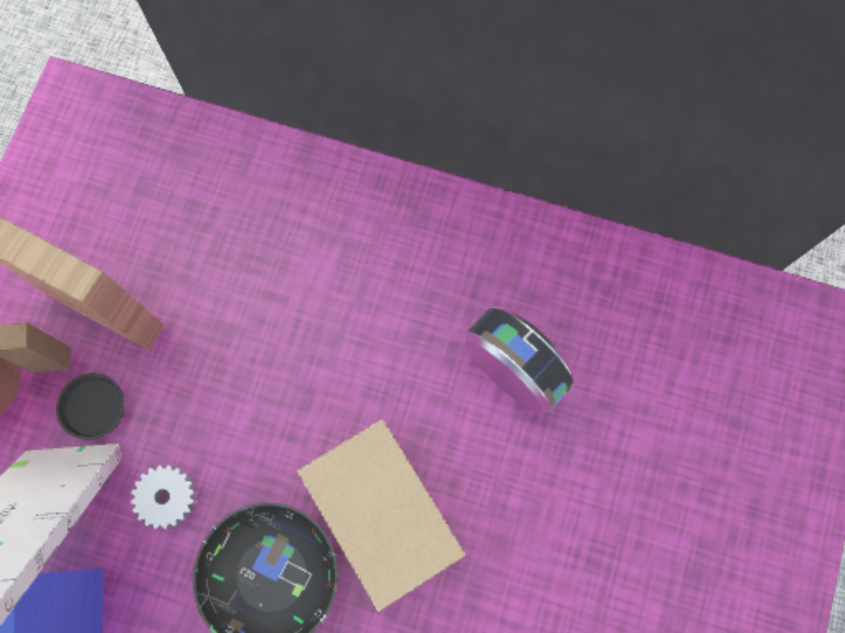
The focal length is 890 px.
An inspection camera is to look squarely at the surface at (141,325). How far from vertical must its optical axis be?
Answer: Around 90 degrees
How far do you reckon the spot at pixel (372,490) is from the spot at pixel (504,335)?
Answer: Around 15 cm
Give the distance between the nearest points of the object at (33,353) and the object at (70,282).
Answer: Around 3 cm
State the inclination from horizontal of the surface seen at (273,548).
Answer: Around 1 degree
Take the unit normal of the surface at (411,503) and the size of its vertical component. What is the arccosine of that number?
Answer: Around 0 degrees
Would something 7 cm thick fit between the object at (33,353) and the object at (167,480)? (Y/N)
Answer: Y
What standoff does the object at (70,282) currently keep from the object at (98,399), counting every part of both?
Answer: Around 3 cm
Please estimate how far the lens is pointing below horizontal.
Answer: Around 76 degrees
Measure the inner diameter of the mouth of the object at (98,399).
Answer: Around 5 cm
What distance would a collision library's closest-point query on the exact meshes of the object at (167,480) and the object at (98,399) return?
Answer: Around 4 cm
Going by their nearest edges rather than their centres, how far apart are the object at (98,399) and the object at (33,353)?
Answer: Around 1 cm
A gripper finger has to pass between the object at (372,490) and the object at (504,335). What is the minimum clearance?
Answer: Around 8 cm
